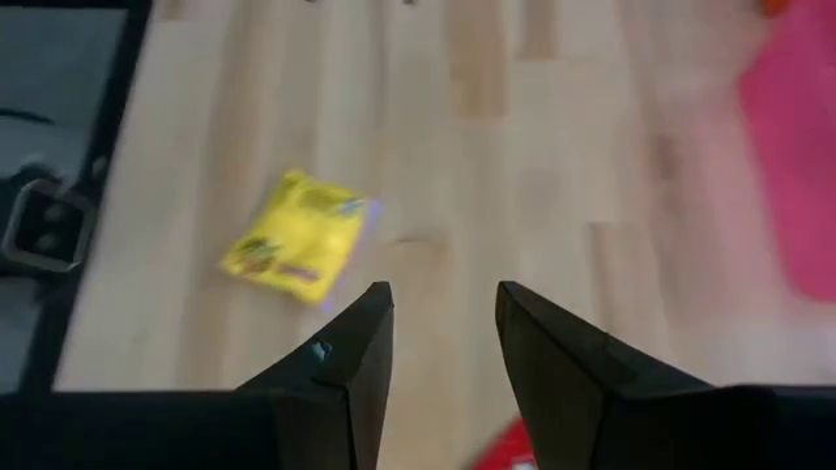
If the gripper moved a little to the left in this view, would it get closer to the yellow packet seen at column 291, row 253?
Yes
If the camera swivels sideways, in which direction, right or left, is the yellow packet seen at column 291, row 253 lost before it is ever centred?
Right
